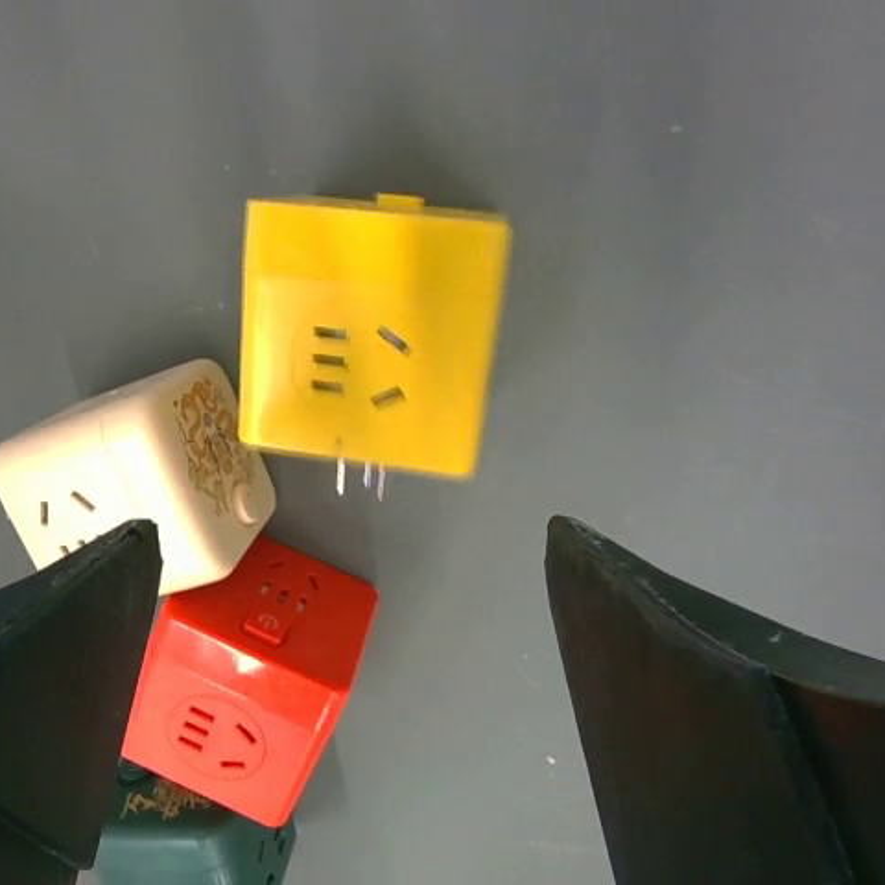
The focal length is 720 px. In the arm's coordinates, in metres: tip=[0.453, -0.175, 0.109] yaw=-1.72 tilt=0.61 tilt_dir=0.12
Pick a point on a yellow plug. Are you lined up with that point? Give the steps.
Yellow plug: at (369, 318)
Spot straight below the gripper: (404, 427)
Gap right in the picture ~ 0.000 m
Gap up in the picture ~ 0.042 m
Picture right, in the arm's axes = (cos(yaw), sin(yaw)) = (cos(-1.72), sin(-1.72)) = (-0.149, -0.989)
Picture up, in the arm's axes = (-sin(yaw), cos(yaw)) = (0.989, -0.149)
Move = gap right * picture right + gap up * picture up = 0.000 * (-0.149, -0.989) + 0.042 * (0.989, -0.149) = (0.042, -0.006) m
Goal = tip + move = (0.453, -0.175) + (0.042, -0.006) = (0.495, -0.181) m
Distance to move = sqrt(0.042**2 + (-0.006)**2) = 0.042 m
Lined up (within 0.02 m)? 0.042 >= 0.02, so no
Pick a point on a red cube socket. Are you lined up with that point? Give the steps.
Red cube socket: at (251, 662)
Spot straight below the gripper: (404, 427)
Gap right in the picture ~ -0.035 m
Gap up in the picture ~ -0.055 m
Picture right, in the arm's axes = (cos(yaw), sin(yaw)) = (cos(-1.72), sin(-1.72)) = (-0.149, -0.989)
Picture up, in the arm's axes = (-sin(yaw), cos(yaw)) = (0.989, -0.149)
Move = gap right * picture right + gap up * picture up = -0.035 * (-0.149, -0.989) + (-0.055) * (0.989, -0.149) = (-0.049, 0.043) m
Goal = tip + move = (0.453, -0.175) + (-0.049, 0.043) = (0.404, -0.132) m
Distance to move = sqrt((-0.049)**2 + 0.043**2) = 0.065 m
Lined up (within 0.02 m)? 0.065 >= 0.02, so no
